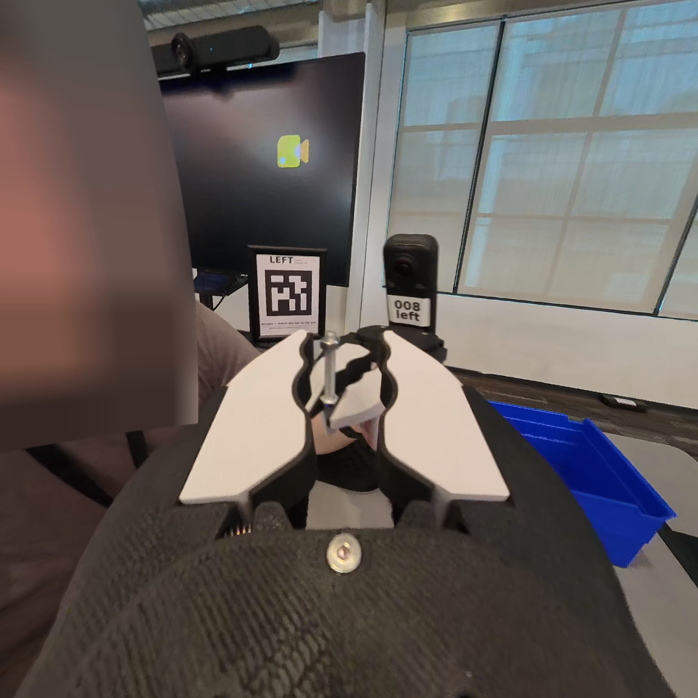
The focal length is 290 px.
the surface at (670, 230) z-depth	2.21m
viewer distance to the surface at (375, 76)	2.34m
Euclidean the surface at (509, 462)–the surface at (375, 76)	3.18m
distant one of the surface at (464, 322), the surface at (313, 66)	The surface at (464, 322)
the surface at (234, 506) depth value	0.06m
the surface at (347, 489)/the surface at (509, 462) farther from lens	The surface at (347, 489)
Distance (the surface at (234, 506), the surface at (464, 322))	2.96m
